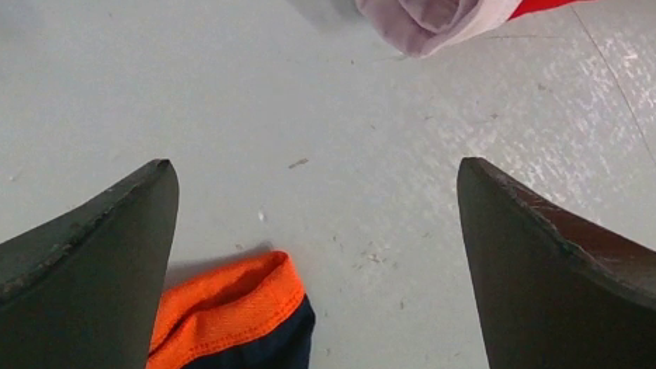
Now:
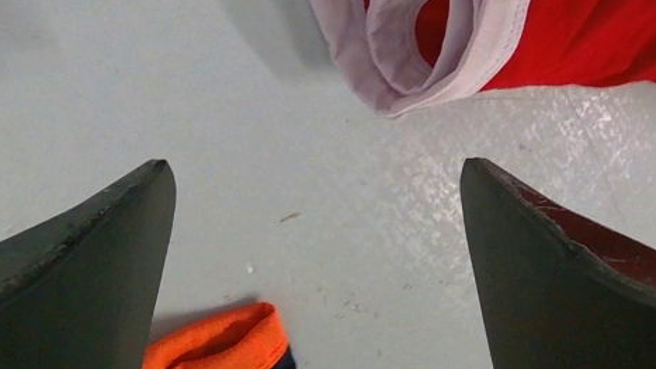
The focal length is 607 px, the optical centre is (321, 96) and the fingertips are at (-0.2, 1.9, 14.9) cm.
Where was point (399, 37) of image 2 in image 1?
out of view
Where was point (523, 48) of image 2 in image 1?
out of view
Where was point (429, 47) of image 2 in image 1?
out of view
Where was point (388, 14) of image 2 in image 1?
out of view
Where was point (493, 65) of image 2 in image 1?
out of view
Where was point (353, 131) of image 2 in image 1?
[359, 73]
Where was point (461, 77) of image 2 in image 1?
[485, 10]
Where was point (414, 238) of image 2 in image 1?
[431, 185]
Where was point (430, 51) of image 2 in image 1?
out of view
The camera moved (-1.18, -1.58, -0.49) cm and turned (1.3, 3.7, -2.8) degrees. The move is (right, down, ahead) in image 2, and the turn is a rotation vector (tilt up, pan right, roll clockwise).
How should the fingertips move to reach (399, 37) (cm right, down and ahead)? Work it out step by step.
In image 1: out of view, so can't triangulate
Depth by eye ≈ 19.5 cm
Right of the camera = (x - centre x) * depth / focal length = (399 - 321) * 19.5 / 607 = 2.5 cm
Down from the camera = (y - centre y) * depth / focal length = (37 - 96) * 19.5 / 607 = -1.9 cm
From the fingertips = (right, down, depth) - fingertips = (2.5, -1.9, 19.5) - (-0.2, 1.9, 14.9) = (2.7, -3.8, 4.6) cm
Would closing now pinch that exact spot? no
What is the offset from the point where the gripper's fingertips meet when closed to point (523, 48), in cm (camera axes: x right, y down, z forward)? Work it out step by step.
In image 1: out of view, so can't triangulate
Depth by eye ≈ 19.2 cm
Right of the camera = (x - centre x) * depth / focal length = (523 - 321) * 19.2 / 607 = 6.4 cm
Down from the camera = (y - centre y) * depth / focal length = (48 - 96) * 19.2 / 607 = -1.5 cm
From the fingertips = (right, down, depth) - fingertips = (6.4, -1.5, 19.2) - (-0.2, 1.9, 14.9) = (6.6, -3.4, 4.3) cm
Would closing now pinch that exact spot? no
